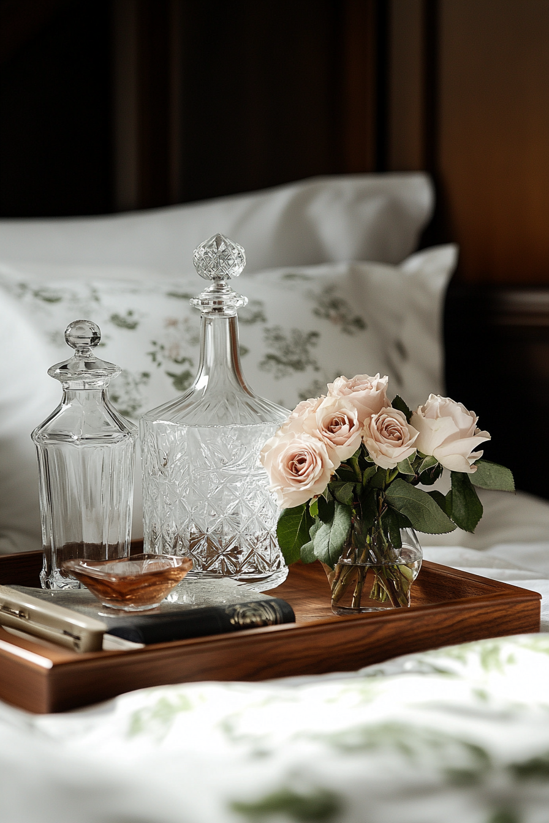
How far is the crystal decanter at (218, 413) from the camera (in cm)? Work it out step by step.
Endpoints: (216, 234), (211, 577)
Real size ≈ 27.9 cm
Apparent size = √((216 - 211)² + (577 - 234)²) = 343 px
Focal length ≈ 1940 px
Depth = focal length · real size / apparent size = 1940 · 27.9 / 343 = 157.8 cm
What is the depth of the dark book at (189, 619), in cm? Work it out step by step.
Endpoints: (108, 633), (292, 610)
Real size ≈ 13.3 cm
Apparent size = √((292 - 108)² + (633 - 610)²) = 185 px
Depth = focal length · real size / apparent size = 1940 · 13.3 / 185 = 139.5 cm
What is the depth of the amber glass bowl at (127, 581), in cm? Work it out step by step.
Endpoints: (64, 570), (192, 560)
Real size ≈ 9.6 cm
Apparent size = √((192 - 64)² + (570 - 560)²) = 128 px
Depth = focal length · real size / apparent size = 1940 · 9.6 / 128 = 145.5 cm
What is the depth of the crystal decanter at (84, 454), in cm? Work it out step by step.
Endpoints: (66, 328), (81, 588)
Real size ≈ 21.0 cm
Apparent size = √((81 - 66)² + (588 - 328)²) = 260 px
Depth = focal length · real size / apparent size = 1940 · 21.0 / 260 = 156.7 cm
